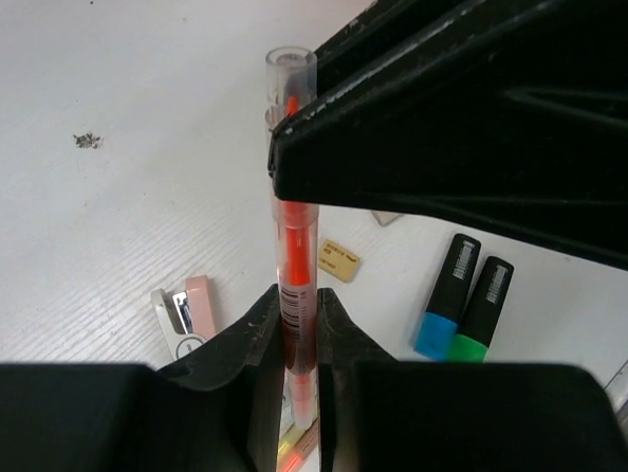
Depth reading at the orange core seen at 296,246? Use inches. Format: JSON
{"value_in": 3.8}

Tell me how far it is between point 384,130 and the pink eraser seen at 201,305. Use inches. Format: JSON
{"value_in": 10.2}

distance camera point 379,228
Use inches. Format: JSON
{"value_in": 13.7}

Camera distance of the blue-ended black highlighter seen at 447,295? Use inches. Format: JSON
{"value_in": 12.8}

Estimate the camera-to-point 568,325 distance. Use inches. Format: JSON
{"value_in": 13.5}

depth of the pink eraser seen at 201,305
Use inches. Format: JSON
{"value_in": 11.7}

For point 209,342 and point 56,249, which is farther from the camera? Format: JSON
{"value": "point 56,249"}

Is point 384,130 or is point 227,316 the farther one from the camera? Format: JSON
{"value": "point 227,316"}

